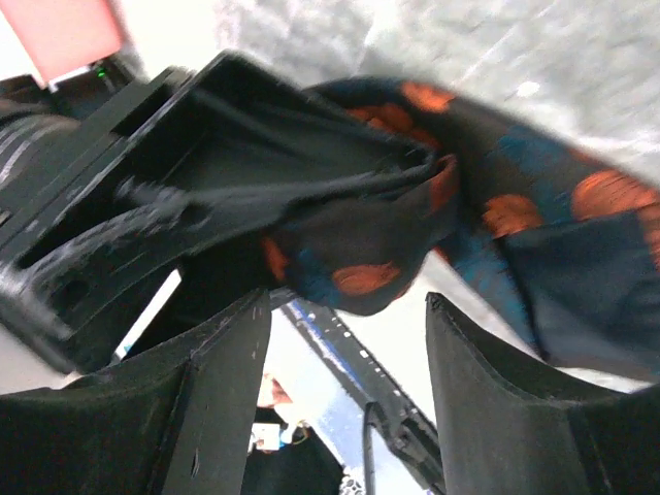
**From where the camera sits, does the surface at (257, 185) lie nearer than the surface at (90, 98)? (yes/no)**
yes

**How far from the camera would you say the surface at (398, 354) is? (Unit: centimeters)**
The depth is 29.0 centimetres.

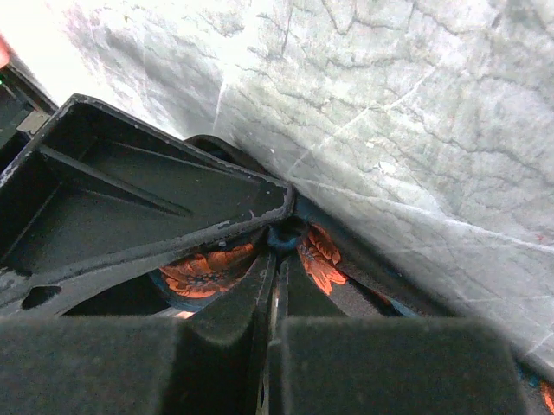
**From where the camera sits, does the surface at (55, 159) lie nearer than the surface at (216, 27)? (yes/no)**
no

**How far from the camera would you say the surface at (232, 120) is? (Unit: centimeters)**
The depth is 13.6 centimetres.

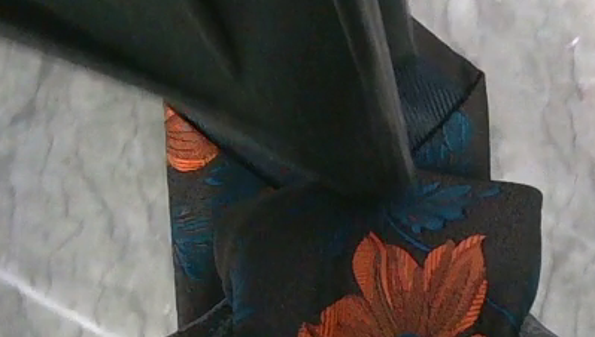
**From where the camera sits, does the surface at (273, 221) lie nearer than the surface at (82, 276)? (yes/no)**
yes

**How far from the camera would you say the surface at (418, 9) is? (Unit: centimeters)**
The depth is 16.6 centimetres.

